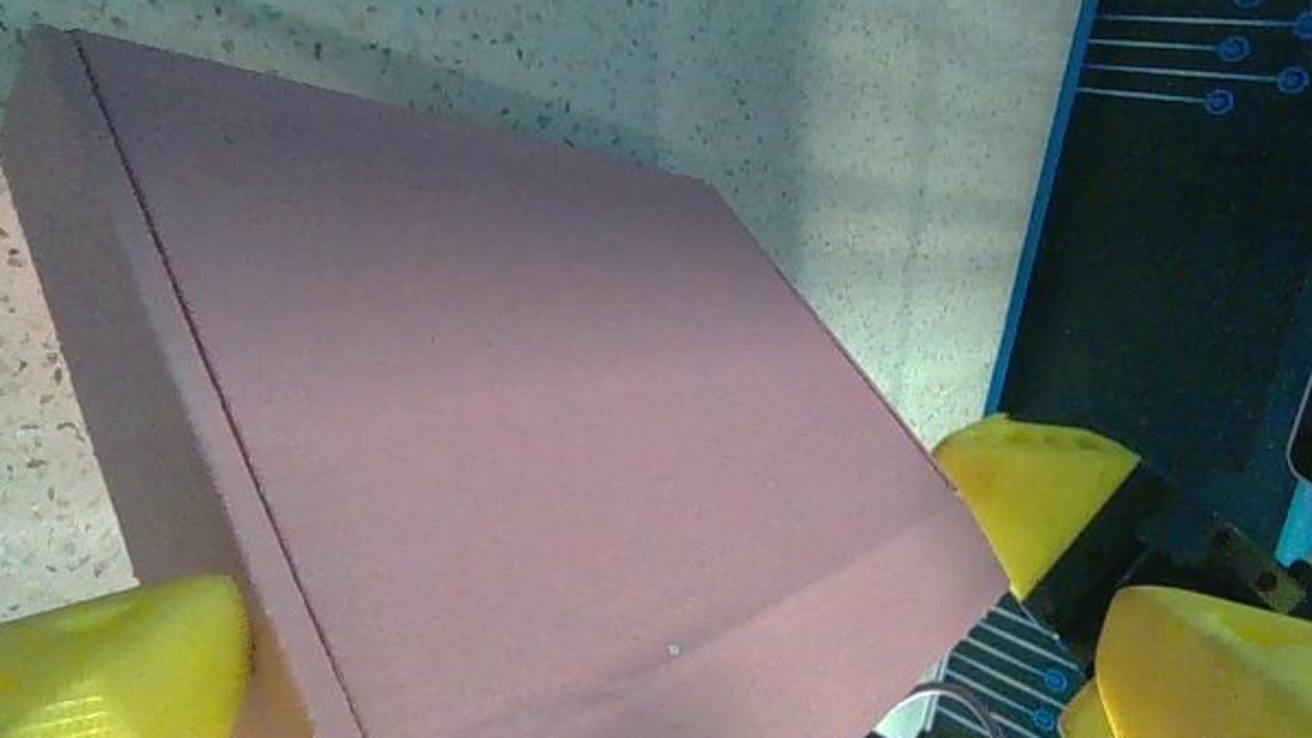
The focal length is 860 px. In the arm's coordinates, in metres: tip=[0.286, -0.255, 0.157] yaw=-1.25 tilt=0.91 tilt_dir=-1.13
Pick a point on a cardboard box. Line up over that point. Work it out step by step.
Cardboard box: pixel (594, 555)
Where the gripper would land: (472, 515)
Gap right in the image ≈ 0.014 m
Gap up in the image ≈ -0.011 m
Image right, in the arm's axes = (cos(yaw), sin(yaw)) = (cos(-1.25), sin(-1.25)) = (0.315, -0.949)
Image up, in the arm's axes = (-sin(yaw), cos(yaw)) = (0.949, 0.315)
Move = gap right * image right + gap up * image up = 0.014 * (0.315, -0.949) + (-0.011) * (0.949, 0.315) = (-0.006, -0.017) m
Target = tip + move = (0.286, -0.255) + (-0.006, -0.017) = (0.280, -0.272) m
Length of the move = sqrt((-0.006)^2 + (-0.017)^2) = 0.018 m
Already lined up (within 0.02 m)? 0.018 < 0.02, so yes
